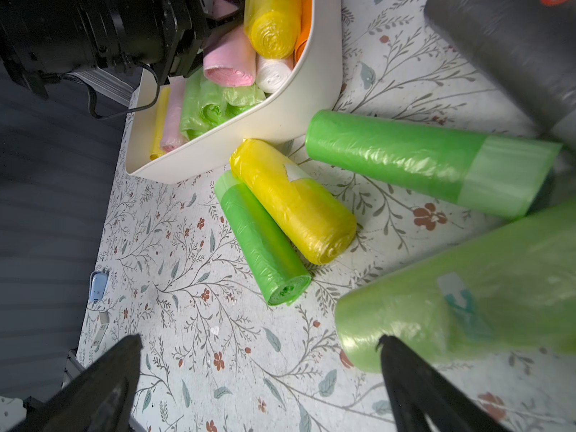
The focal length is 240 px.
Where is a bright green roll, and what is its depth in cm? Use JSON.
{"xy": [260, 243], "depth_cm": 22.0}
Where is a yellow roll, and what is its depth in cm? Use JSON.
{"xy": [293, 201], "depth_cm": 19.8}
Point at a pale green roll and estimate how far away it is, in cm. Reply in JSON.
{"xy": [489, 299], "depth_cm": 11.0}
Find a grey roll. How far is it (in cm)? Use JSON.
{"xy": [526, 56], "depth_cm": 13.1}
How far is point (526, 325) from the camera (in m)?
0.102
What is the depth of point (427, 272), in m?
0.133
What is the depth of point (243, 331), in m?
0.264
